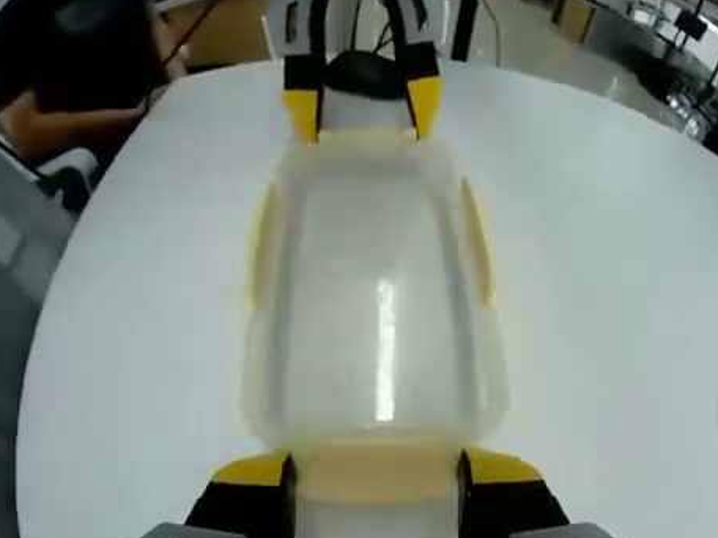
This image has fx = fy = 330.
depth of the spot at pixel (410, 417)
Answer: 14.0 cm
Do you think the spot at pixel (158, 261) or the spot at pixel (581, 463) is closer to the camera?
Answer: The spot at pixel (581, 463)
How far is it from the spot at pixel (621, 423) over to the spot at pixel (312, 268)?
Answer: 21.3 cm
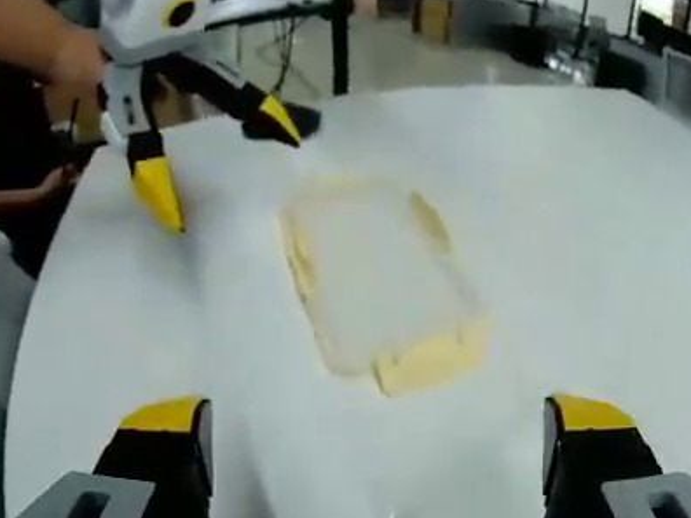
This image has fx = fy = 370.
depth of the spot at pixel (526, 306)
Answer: 23.2 cm
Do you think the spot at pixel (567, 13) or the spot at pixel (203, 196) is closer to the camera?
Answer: The spot at pixel (203, 196)
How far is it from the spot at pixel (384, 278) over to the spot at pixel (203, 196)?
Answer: 19.7 cm
